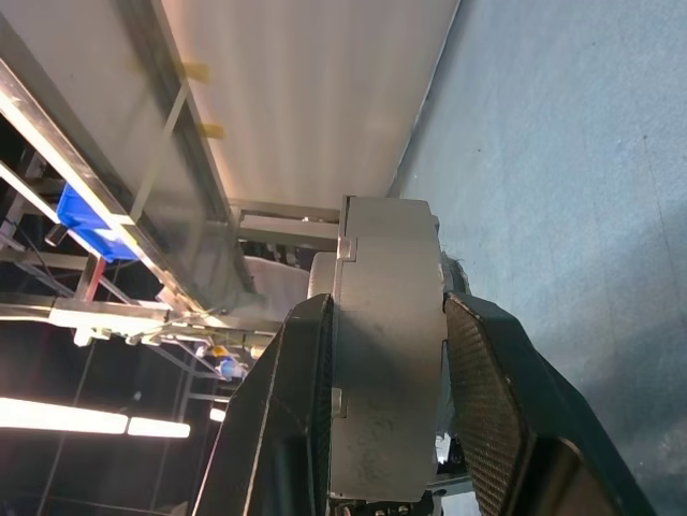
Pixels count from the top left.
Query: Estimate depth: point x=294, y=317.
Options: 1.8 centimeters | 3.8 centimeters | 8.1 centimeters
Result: 8.1 centimeters
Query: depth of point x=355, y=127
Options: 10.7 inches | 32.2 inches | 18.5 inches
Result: 32.2 inches
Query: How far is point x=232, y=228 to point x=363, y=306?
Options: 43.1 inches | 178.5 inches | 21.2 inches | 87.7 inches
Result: 43.1 inches
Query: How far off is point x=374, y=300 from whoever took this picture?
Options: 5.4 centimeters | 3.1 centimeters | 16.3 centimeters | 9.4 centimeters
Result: 9.4 centimeters
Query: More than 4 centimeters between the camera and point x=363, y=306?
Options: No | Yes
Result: Yes
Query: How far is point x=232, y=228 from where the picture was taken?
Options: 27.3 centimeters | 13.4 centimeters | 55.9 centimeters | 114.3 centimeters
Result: 114.3 centimeters
